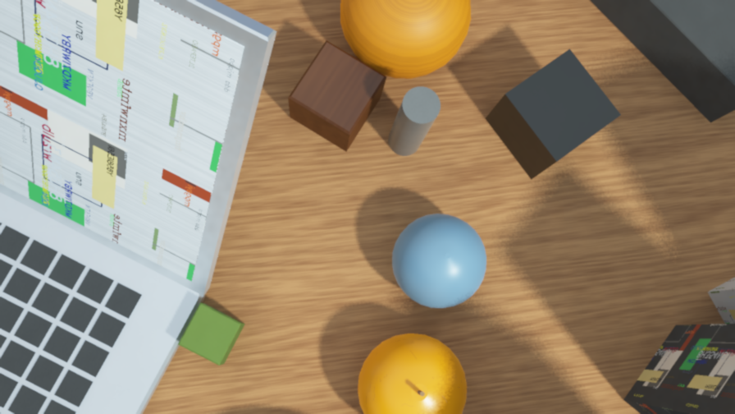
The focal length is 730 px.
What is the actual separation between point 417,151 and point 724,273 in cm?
21.9

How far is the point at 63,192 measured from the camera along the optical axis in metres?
0.417

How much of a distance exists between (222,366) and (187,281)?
0.189 ft

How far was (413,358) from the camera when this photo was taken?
0.403 metres

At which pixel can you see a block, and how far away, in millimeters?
[211, 333], 423 millimeters

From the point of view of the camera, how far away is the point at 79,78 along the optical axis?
346 millimetres

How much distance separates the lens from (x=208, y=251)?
40.7cm

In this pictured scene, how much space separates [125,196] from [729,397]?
1.079ft

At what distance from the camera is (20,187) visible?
0.430m

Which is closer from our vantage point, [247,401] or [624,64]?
[247,401]

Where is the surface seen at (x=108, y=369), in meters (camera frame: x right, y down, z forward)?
(-0.153, 0.096, 0.430)

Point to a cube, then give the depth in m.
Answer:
(335, 95), 0.437 m

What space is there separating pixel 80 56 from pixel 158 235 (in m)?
0.116

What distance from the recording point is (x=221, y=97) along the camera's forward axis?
32.1 centimetres

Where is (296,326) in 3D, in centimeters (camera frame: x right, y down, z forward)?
(-4.4, 7.4, 45.4)

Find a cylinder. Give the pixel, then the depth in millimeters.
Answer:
(413,120), 404 millimeters

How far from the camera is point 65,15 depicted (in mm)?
321

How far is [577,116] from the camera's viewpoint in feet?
1.438

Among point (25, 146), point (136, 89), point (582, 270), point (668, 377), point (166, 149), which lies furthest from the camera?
point (582, 270)

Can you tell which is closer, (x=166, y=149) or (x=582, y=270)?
(x=166, y=149)
